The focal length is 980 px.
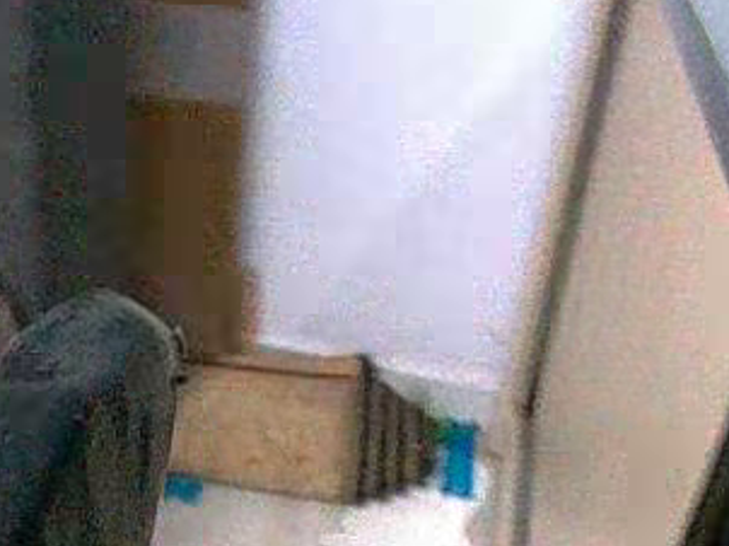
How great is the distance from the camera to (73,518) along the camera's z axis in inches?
2.69

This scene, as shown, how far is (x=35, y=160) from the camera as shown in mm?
866

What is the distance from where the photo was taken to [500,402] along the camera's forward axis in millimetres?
1333

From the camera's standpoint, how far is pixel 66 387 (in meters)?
0.07

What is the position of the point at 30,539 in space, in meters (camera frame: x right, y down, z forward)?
(-0.021, 0.017, 0.062)

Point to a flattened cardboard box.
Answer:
(276,421)

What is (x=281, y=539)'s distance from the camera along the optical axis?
3.914ft

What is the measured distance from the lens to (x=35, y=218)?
88.7cm

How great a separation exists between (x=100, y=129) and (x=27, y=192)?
10.2 cm

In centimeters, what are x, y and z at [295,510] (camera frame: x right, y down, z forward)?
(-8.8, 30.2, 123.7)

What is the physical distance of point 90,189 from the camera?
948 millimetres

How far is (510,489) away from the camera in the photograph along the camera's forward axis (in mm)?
1162
